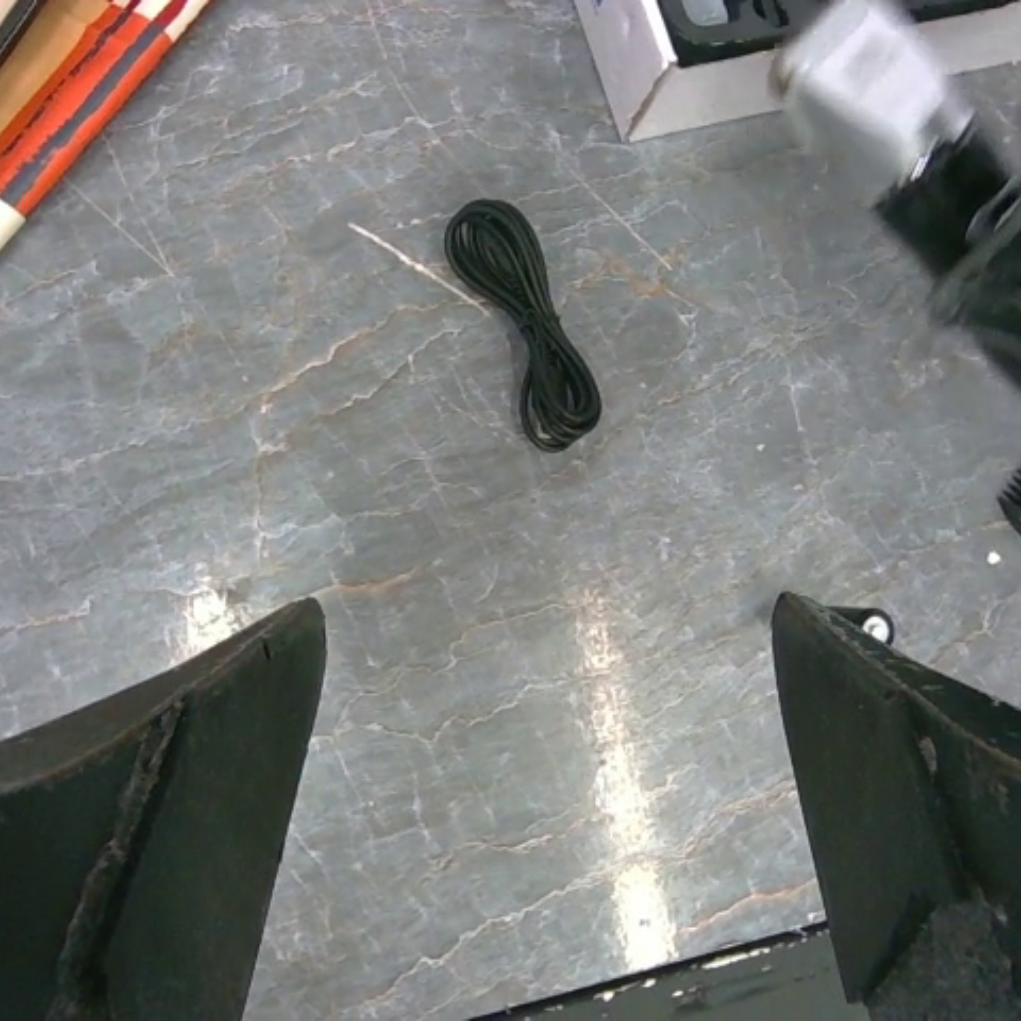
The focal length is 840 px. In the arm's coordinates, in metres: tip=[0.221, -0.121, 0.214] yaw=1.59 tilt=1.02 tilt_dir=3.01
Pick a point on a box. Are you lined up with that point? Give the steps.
Box: pixel (660, 96)
Where the gripper would land if lowered straight down: (436, 619)
Offset right in the picture ≈ 0.084 m
Offset up in the picture ≈ 0.217 m
Picture right, in the arm's axes = (cos(yaw), sin(yaw)) = (cos(1.59), sin(1.59)) = (-0.019, 1.000)
Picture up, in the arm's axes = (-sin(yaw), cos(yaw)) = (-1.000, -0.019)
Move = offset right · picture right + offset up · picture up = 0.084 · (-0.019, 1.000) + 0.217 · (-1.000, -0.019) = (-0.219, 0.080) m
New position = tip + move = (0.221, -0.121) + (-0.219, 0.080) = (0.002, -0.041) m
Distance to move = √((-0.219)² + 0.080²) = 0.233 m
Lined up (within 0.02 m)? 0.233 ≥ 0.02, so no
